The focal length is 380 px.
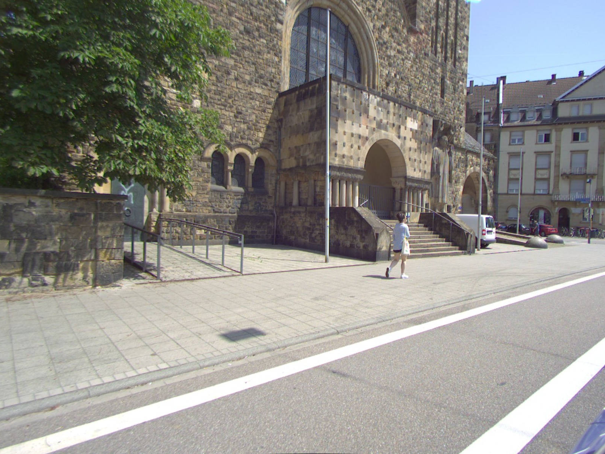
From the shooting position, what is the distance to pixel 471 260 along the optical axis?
14016mm

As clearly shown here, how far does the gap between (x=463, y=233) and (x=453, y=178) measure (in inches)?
461

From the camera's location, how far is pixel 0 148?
625 cm

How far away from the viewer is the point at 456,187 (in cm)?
2785

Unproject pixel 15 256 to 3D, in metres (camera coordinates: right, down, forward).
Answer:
(-4.75, 0.46, 6.39)

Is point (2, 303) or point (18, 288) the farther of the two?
point (18, 288)

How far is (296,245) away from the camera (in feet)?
53.6

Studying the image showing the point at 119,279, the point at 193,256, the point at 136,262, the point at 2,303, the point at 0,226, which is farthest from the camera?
the point at 193,256

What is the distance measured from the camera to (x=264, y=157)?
17297 millimetres

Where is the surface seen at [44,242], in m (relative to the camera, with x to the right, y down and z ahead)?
(-4.44, 0.26, 6.63)

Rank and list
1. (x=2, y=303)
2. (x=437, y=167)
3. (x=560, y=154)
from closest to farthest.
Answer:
(x=2, y=303) < (x=437, y=167) < (x=560, y=154)

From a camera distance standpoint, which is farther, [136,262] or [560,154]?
[560,154]

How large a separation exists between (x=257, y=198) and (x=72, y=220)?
10.4 meters

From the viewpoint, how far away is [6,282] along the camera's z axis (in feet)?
21.0

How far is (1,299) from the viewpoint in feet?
20.0

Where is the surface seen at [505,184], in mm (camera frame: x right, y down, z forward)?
(30351, -6039, 55029)

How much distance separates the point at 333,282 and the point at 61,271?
5299 mm

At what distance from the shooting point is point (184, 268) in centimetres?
938

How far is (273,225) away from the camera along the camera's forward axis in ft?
57.2

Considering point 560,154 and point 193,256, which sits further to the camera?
point 560,154

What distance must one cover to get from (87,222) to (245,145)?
10017 mm

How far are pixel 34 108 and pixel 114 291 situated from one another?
125 inches

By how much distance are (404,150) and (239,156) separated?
7.68m
